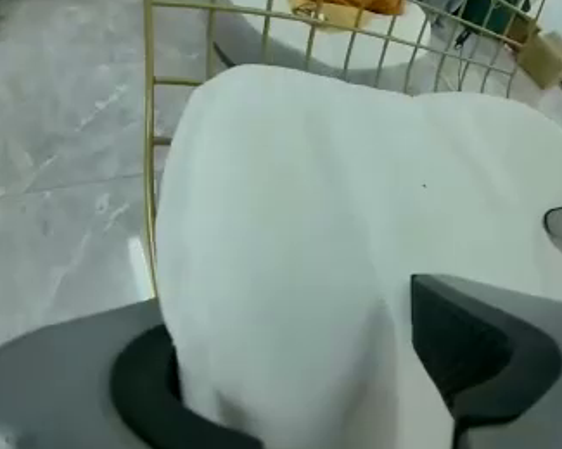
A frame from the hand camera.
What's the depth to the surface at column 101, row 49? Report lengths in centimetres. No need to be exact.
66 centimetres
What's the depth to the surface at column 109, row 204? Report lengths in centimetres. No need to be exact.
53 centimetres
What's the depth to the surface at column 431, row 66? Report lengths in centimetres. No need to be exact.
117 centimetres
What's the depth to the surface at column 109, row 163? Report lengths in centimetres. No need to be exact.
56 centimetres
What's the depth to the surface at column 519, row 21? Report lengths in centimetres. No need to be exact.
175 centimetres
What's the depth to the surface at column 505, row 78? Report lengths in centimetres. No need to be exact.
155 centimetres
